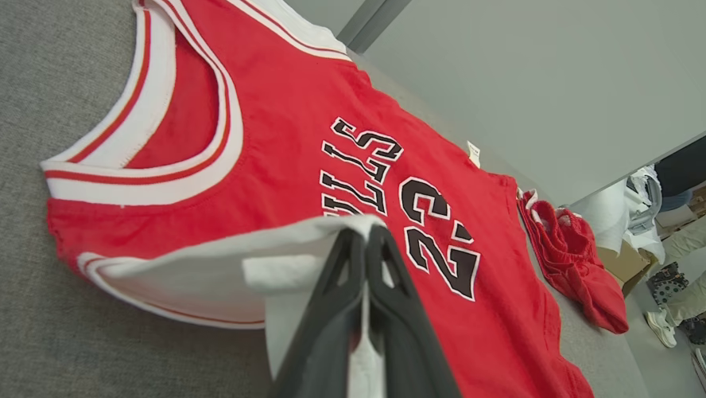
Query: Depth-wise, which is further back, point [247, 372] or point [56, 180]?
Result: point [247, 372]
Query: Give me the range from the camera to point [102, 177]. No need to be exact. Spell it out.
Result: one hundred fifty-eight millimetres
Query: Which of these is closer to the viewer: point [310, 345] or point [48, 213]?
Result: point [310, 345]
